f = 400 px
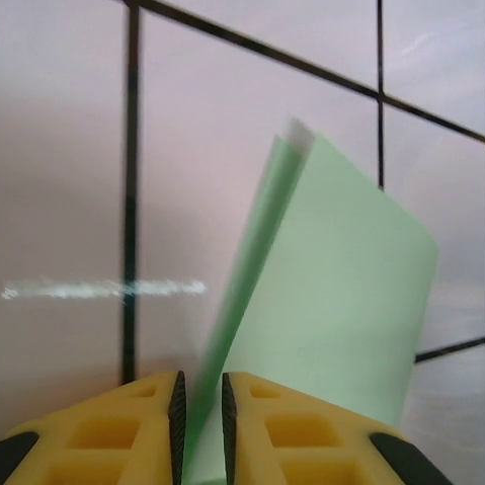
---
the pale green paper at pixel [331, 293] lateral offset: Right by 0.04 metres.
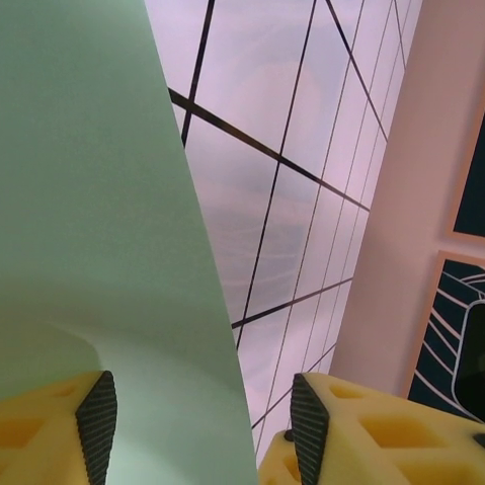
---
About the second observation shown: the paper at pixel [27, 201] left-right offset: Left by 0.04 metres.
